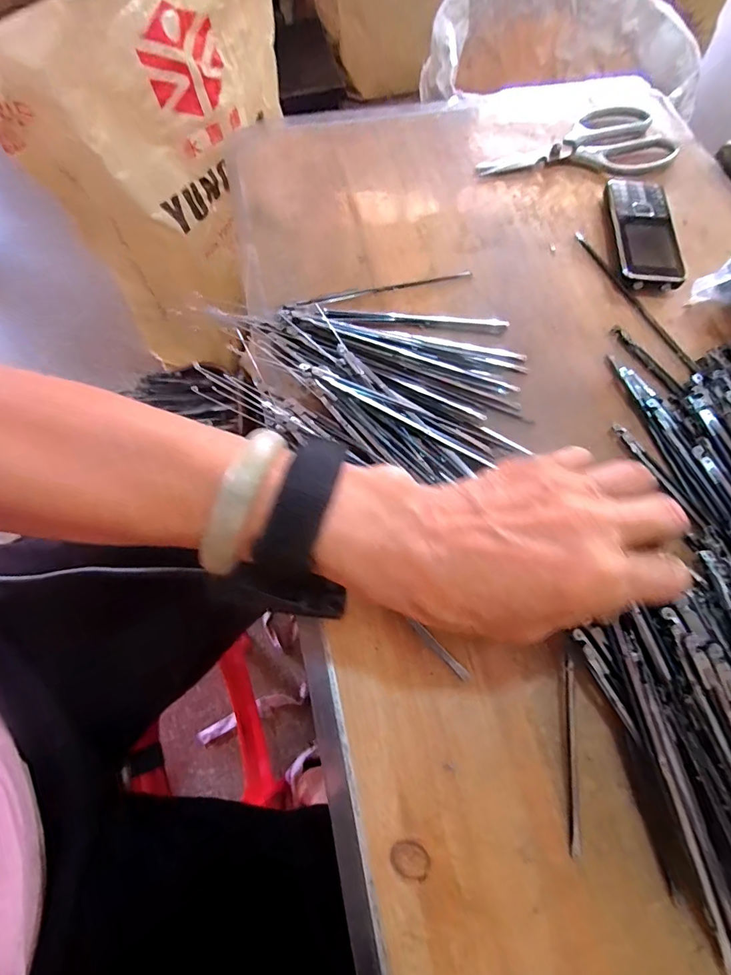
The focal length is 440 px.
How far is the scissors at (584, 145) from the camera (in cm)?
44.4
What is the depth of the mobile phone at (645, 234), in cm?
39.9
